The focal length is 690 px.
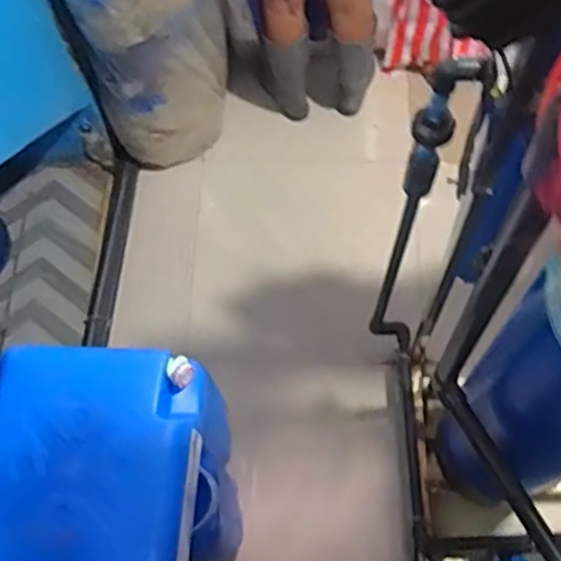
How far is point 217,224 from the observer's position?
189.4 cm

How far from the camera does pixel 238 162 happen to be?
191.8 cm

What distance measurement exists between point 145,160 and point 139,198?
0.102 metres

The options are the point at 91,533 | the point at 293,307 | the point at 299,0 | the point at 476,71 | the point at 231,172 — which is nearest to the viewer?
the point at 476,71

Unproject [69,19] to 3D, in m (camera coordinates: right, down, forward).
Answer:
(-0.423, -0.527, 1.425)

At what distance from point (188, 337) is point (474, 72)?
1.135 m

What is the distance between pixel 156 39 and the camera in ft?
4.838

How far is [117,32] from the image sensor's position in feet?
4.719

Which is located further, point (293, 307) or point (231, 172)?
point (231, 172)

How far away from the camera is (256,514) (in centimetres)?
157.0

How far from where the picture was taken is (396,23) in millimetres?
1815

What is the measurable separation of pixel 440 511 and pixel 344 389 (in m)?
0.356

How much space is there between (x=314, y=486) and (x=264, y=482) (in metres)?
0.116

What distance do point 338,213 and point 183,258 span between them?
0.430 meters

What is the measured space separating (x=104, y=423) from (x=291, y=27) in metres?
1.038

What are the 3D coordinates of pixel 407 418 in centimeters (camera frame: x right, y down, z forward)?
(28.8, 31.2, 154.8)

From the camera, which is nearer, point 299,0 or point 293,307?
point 299,0

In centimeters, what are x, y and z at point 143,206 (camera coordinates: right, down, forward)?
(-35.9, -19.5, 185.8)

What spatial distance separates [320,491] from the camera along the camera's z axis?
61.91 inches

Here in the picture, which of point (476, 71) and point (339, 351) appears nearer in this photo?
point (476, 71)

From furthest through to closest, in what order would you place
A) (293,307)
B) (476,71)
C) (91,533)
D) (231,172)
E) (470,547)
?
(231,172), (293,307), (470,547), (91,533), (476,71)

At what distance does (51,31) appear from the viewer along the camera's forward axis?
1.404 m

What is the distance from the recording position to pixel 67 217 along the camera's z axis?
1.819 m
